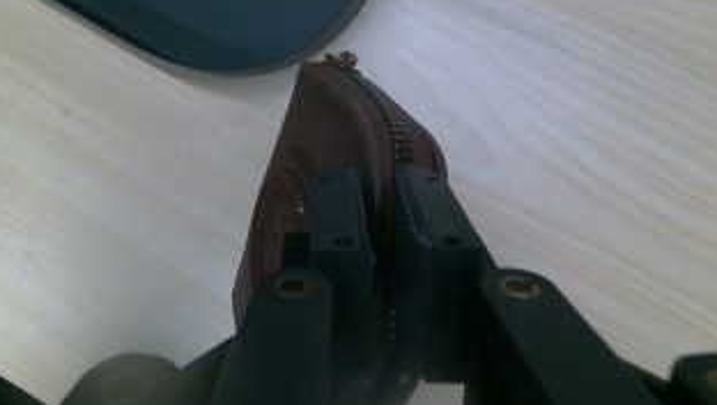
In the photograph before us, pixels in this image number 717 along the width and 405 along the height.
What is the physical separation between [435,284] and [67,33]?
25.2 cm

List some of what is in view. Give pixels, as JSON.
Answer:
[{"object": "pouch", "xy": [327, 136]}]

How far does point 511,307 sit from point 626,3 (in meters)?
0.228

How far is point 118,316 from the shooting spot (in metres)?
0.266

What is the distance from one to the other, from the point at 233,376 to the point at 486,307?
0.035 metres

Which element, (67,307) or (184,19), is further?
(67,307)

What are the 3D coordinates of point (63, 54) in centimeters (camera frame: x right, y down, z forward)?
(-15.4, -7.7, 24.7)

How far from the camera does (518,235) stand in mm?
256

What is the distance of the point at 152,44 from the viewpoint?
0.243 m

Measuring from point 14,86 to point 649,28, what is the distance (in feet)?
1.052

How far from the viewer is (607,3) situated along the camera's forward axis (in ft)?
0.785

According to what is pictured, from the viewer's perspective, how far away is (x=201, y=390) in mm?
61

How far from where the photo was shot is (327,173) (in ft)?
0.384

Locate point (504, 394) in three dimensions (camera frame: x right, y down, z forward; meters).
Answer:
(0.018, 0.024, 0.066)

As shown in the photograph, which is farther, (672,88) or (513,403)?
(672,88)

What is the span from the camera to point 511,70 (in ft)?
0.802

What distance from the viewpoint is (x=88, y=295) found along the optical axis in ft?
0.869

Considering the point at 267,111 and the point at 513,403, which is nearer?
the point at 513,403
